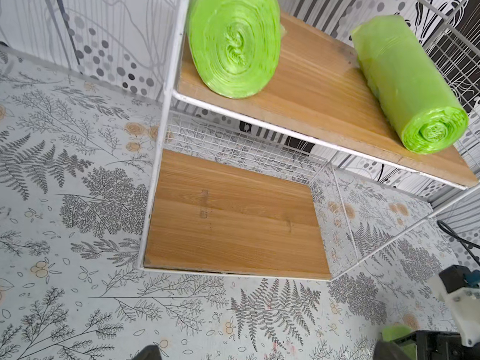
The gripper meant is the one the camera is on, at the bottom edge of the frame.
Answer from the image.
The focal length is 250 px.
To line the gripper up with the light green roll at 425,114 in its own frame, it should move 12 centimetres to the right and 6 centimetres up.
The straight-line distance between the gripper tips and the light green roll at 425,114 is 19 centimetres.
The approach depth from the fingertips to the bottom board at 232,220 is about 28 centimetres.
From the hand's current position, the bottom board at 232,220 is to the left.
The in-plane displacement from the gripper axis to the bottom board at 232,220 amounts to 5 centimetres to the left and 10 centimetres down.
